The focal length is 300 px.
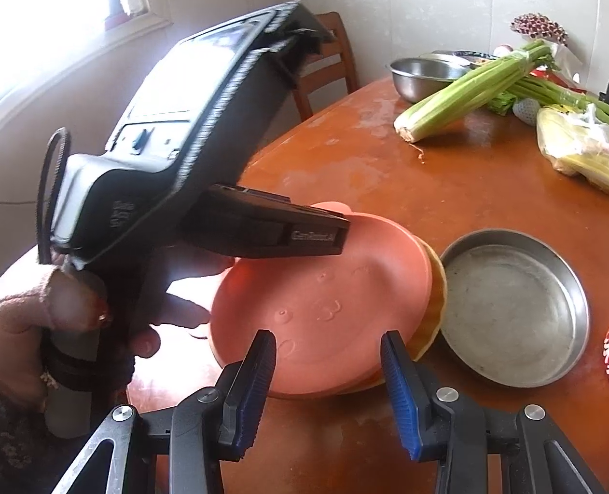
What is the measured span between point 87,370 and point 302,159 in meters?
0.34

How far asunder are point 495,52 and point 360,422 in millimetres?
944

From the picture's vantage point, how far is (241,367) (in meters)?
0.10

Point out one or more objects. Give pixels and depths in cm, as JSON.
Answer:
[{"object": "salmon-pink plate", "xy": [327, 307], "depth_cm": 20.0}, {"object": "dull steel pan", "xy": [515, 307], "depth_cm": 18.7}]

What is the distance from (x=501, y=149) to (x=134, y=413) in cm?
46.1

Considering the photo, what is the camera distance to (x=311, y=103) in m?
1.27

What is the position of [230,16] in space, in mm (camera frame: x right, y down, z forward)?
(-306, -884, 865)

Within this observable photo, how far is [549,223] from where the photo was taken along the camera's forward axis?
23.6cm

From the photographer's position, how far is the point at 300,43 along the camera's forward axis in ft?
0.31

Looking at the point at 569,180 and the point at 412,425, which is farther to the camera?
the point at 569,180

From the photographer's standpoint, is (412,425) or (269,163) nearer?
(412,425)

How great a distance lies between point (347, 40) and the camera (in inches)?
41.14

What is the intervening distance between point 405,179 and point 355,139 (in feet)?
0.38

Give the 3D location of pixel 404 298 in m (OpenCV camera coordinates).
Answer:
(0.063, 0.033, 0.179)

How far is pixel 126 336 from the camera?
113mm

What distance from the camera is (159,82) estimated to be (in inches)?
4.50

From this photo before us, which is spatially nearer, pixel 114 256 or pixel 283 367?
pixel 114 256

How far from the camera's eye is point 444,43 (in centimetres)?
83.5
